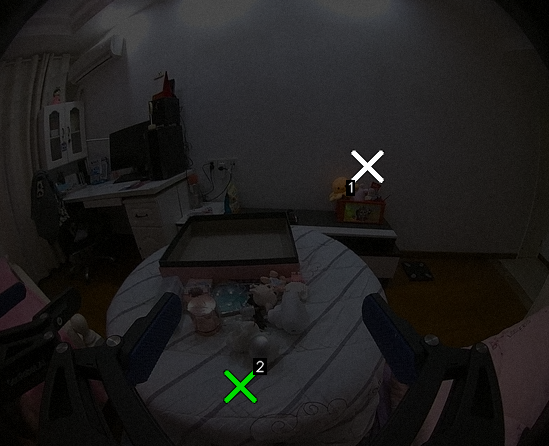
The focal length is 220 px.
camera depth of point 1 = 1.43 m.
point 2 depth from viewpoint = 0.21 m.
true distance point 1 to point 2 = 1.54 m.
